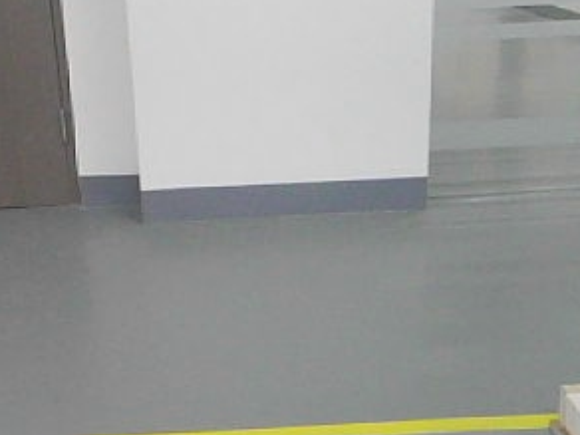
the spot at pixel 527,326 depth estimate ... 94.5 in
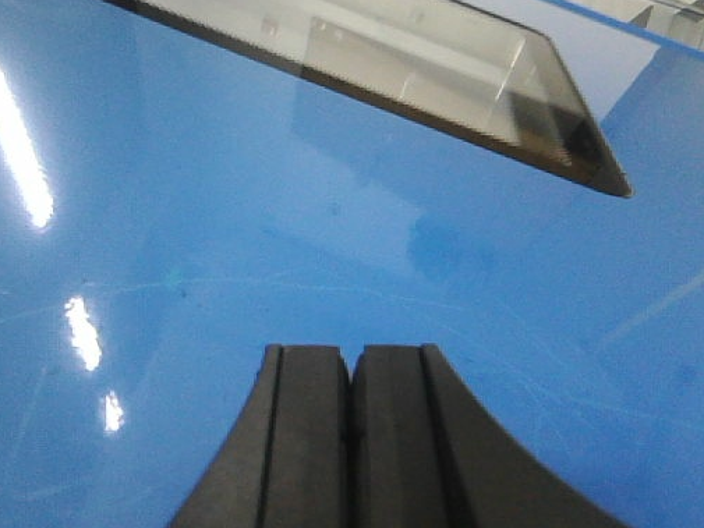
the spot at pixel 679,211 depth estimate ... 16.2 in
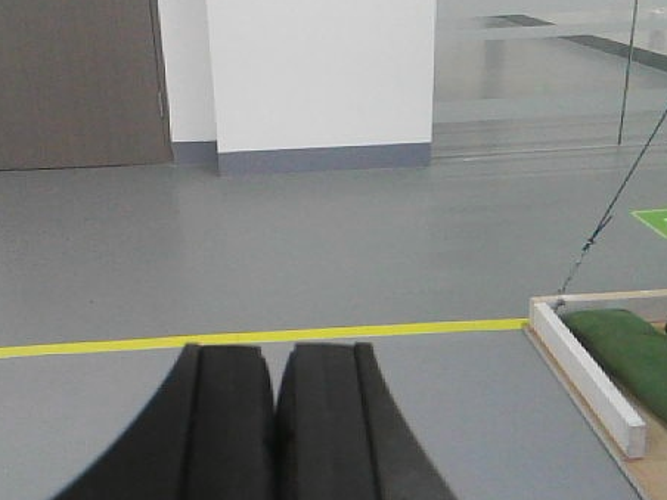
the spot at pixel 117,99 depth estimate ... 130.5 in
